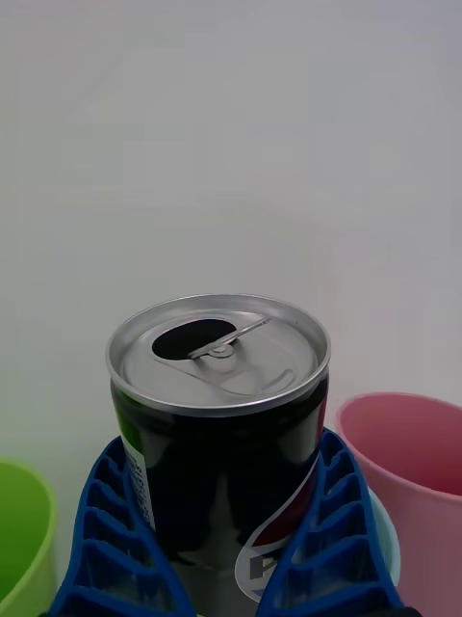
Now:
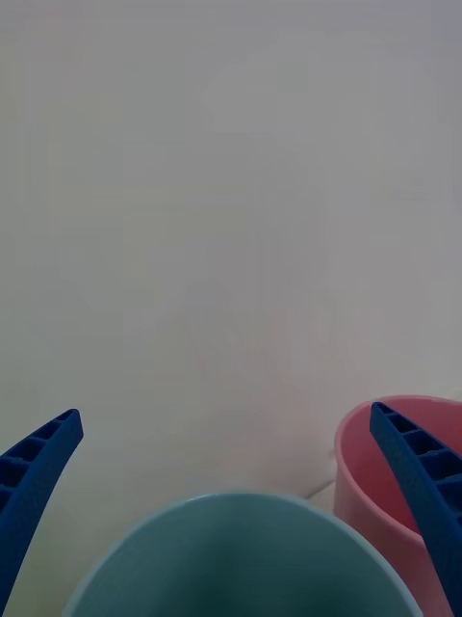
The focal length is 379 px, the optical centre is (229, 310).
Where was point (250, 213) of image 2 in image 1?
[278, 241]
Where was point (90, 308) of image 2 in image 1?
[159, 302]
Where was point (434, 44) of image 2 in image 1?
[427, 120]
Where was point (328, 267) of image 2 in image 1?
[336, 287]
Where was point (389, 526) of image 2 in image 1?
[369, 468]
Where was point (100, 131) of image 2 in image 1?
[179, 178]
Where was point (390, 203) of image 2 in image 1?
[389, 240]
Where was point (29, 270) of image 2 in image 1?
[122, 270]
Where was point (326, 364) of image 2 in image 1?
[332, 368]
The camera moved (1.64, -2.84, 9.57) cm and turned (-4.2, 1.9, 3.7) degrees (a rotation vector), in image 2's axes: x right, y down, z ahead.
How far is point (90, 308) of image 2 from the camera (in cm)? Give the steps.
In image 1: (159, 302)
Lens distortion: small
With the camera's turn undone = (159, 302) rotated by (4.2, -1.9, -3.7) degrees = (144, 279)
Parallax in x = 144 - 90 = 54 px
Pixels from centre = 144 - 229 = -85 px
Depth = (focal length × move right - pixels from centre × move ahead) / parallax = (379 × 1.64 - (-85) × 9.57) / 54 = (621.56 - (-813.45)) / 54 = 1435.01 / 54 = 26.6 cm
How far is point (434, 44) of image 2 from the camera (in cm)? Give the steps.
In image 1: (427, 120)
Lens distortion: small
With the camera's turn undone = (427, 120) rotated by (4.2, -1.9, -3.7) degrees = (405, 75)
Parallax in y = 75 - 44 = 31 px
Pixels from centre = 75 - 310 = -235 px
Depth = (focal length × move down - pixels from centre × move ahead) / parallax = (379 × (-2.84) - (-235) × 9.57) / 31 = (-1076.36 - (-2248.95)) / 31 = 1172.59 / 31 = 37.8 cm
